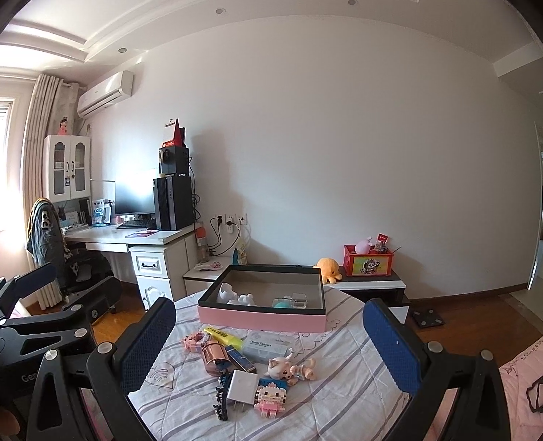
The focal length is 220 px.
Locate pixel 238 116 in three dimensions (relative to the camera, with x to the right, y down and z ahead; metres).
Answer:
(-0.253, -0.811, 1.601)

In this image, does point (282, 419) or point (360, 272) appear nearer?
point (282, 419)

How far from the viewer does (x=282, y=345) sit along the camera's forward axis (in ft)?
1.16

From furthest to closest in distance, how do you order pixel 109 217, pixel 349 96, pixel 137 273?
pixel 109 217 → pixel 349 96 → pixel 137 273

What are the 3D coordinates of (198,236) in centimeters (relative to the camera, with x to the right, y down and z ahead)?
(-54.7, 11.7, 162.1)

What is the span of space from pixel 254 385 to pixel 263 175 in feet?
4.88

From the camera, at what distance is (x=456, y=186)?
4.633 ft

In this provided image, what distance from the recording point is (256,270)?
0.67 metres

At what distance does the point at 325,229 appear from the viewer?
5.323ft

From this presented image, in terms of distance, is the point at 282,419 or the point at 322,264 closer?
the point at 282,419

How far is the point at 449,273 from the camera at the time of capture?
4.953 ft

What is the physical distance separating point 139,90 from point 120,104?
0.944 feet

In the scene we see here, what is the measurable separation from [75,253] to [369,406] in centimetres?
205.1

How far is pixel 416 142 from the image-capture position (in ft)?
4.70

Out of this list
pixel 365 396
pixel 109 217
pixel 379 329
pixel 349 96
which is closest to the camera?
pixel 379 329

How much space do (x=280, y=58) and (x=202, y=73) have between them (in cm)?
67.0

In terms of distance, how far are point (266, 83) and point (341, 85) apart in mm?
578

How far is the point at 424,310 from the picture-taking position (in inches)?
58.01

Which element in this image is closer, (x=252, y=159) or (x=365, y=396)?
(x=365, y=396)

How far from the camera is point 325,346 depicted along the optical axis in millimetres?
376

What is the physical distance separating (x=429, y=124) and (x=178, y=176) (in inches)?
79.32

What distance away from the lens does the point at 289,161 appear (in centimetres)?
159.7

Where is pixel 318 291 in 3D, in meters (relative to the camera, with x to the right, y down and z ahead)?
(0.134, 0.201, 0.605)
